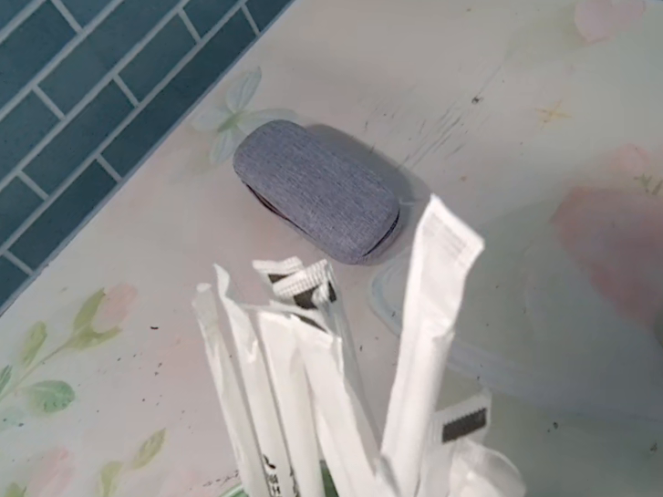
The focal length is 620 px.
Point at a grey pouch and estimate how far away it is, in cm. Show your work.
Location: (299, 173)
Edges: (292, 223), (346, 155)
Apparent size = sqrt((346 - 292)^2 + (223 - 155)^2) = 87 px
Physical size ≈ 5.9 cm
Depth = focal length * physical size / apparent size = 620 * 5.9 / 87 = 42.0 cm
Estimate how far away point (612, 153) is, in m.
0.397
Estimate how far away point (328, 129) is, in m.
0.507
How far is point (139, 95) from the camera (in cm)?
61.7
